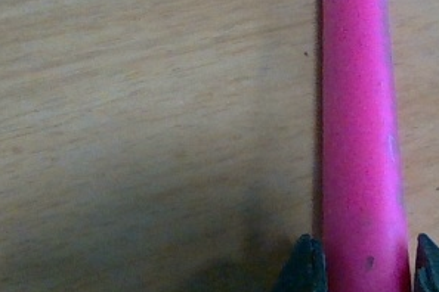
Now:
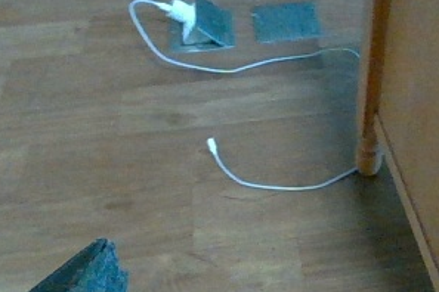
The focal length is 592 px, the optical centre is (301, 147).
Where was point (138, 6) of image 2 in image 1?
out of view
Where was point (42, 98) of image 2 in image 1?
out of view
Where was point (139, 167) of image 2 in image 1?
out of view
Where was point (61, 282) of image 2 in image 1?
on the gripper
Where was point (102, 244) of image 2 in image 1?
on the gripper
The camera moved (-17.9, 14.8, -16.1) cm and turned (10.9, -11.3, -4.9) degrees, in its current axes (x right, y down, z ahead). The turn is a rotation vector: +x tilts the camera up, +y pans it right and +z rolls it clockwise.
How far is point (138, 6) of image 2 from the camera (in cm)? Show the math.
In image 1: out of view, so can't triangulate
Depth by eye ~ 118.6 cm
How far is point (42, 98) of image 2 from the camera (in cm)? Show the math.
In image 1: out of view, so can't triangulate
Depth by eye ~ 100.1 cm
